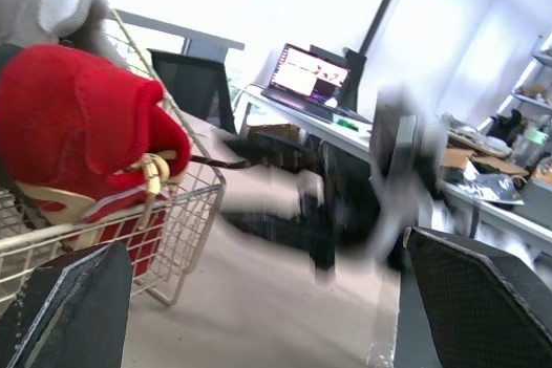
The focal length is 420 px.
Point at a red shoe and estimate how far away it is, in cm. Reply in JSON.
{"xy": [82, 129], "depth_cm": 17.9}
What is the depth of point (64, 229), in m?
0.196
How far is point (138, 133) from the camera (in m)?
0.181
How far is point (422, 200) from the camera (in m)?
0.246
